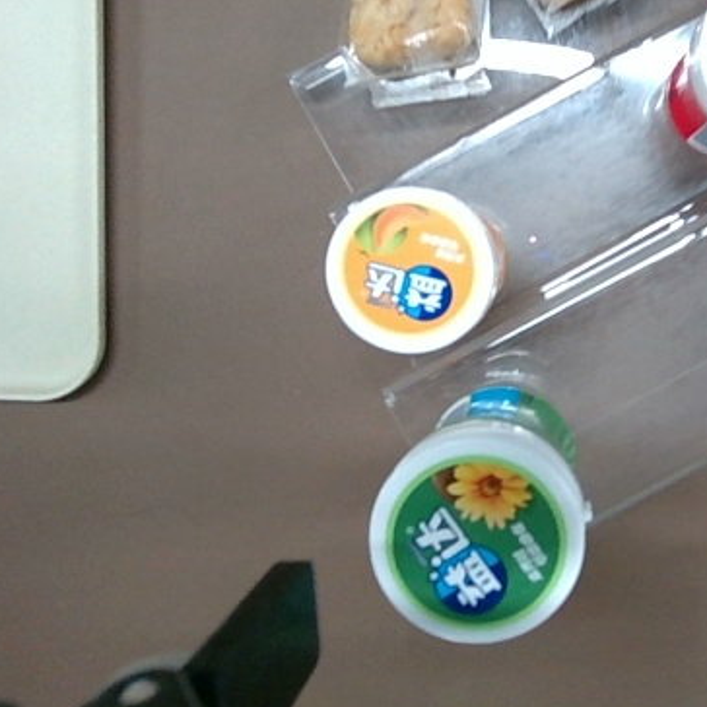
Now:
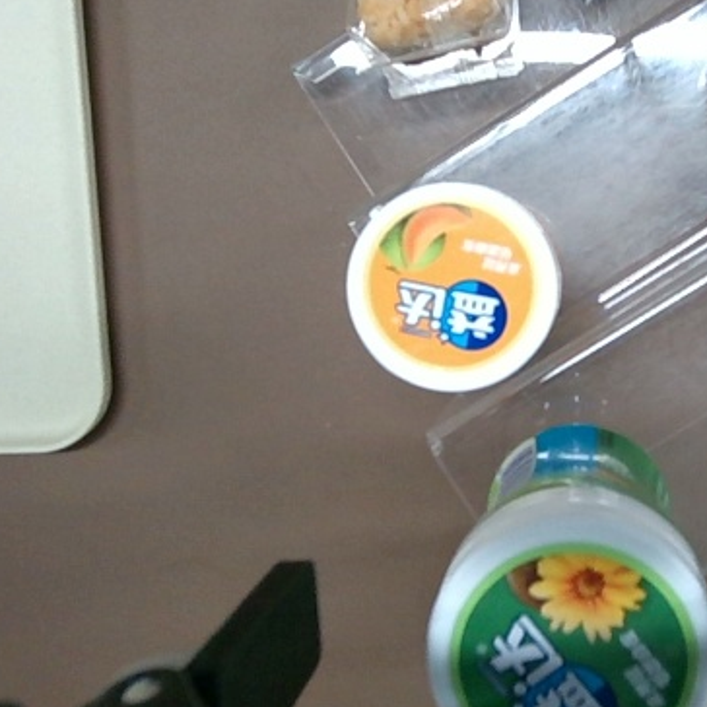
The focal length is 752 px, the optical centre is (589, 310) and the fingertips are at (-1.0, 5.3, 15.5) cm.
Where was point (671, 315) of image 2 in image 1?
[586, 304]
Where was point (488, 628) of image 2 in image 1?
[415, 515]
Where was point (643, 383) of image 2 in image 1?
[561, 358]
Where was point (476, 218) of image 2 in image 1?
[432, 217]
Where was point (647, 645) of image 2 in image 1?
[531, 534]
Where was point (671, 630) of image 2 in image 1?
[548, 523]
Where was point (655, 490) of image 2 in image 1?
[563, 440]
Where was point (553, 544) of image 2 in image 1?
[466, 455]
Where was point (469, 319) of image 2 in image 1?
[421, 296]
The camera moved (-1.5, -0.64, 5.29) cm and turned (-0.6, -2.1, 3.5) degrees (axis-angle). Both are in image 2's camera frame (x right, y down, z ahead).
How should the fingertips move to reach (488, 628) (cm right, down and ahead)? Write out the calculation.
Same point in image 1: (415, 515)
Lens distortion: small
Corrected for the turn = (415, 515) rotated by (0.6, 2.1, -3.5) degrees = (457, 514)
Shift in y = 514 - 628 = -114 px
Pixels from centre = 514 - 310 = 204 px
Depth = (focal length * move down - pixels from centre * move ahead) / shift = (752 * (-0.64) - 204 * 5.29) / (-114) = (-481.28 - 1079.16) / (-114) = -1560.44 / (-114) = 13.7 cm
Right of the camera = (x - centre x) * depth / focal length = (488 - 589) * 13.7 / 752 = -1.8 cm
Down from the camera = (y - centre y) * depth / focal length = (628 - 310) * 13.7 / 752 = 5.8 cm
From the fingertips = (right, down, depth) - fingertips = (-1.8, 5.8, 13.7) - (-1.0, 5.3, 15.5) = (-0.8, 0.5, -1.8) cm
Is that point where the fingertips would close? yes
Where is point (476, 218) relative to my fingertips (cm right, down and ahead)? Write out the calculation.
Same point in image 1: (432, 217)
Lens distortion: small, but there's too little parallax to triangulate reliably
Depth by eye: about 19.1 cm
Right of the camera = (x - centre x) * depth / focal length = (476 - 589) * 19.1 / 752 = -2.9 cm
Down from the camera = (y - centre y) * depth / focal length = (218 - 310) * 19.1 / 752 = -2.3 cm
From the fingertips = (right, down, depth) - fingertips = (-2.9, -2.3, 19.1) - (-1.0, 5.3, 15.5) = (-1.9, -7.6, 3.6) cm
Is that point where the fingertips would close? no
